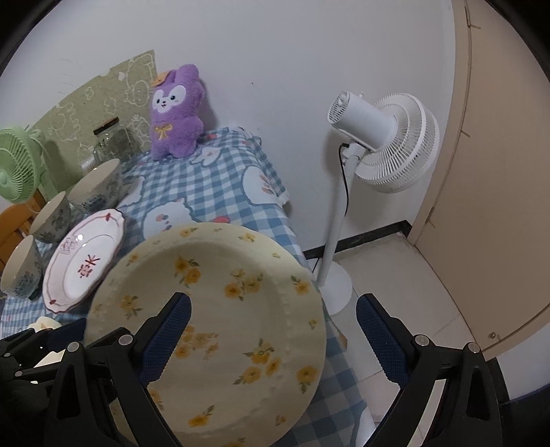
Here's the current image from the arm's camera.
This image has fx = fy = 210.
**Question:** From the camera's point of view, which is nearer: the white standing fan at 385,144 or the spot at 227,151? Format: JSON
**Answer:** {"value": "spot at 227,151"}

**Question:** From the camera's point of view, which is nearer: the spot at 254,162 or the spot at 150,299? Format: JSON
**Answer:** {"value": "spot at 150,299"}

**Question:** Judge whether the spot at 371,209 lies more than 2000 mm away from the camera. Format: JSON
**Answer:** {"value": false}

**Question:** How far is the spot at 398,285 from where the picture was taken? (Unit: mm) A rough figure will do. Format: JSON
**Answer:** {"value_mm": 929}

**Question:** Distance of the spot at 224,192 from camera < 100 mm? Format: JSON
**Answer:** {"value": false}

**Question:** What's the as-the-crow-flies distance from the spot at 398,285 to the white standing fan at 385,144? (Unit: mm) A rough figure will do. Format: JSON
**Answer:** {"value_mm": 784}

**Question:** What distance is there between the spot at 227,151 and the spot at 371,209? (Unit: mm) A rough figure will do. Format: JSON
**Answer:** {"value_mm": 806}

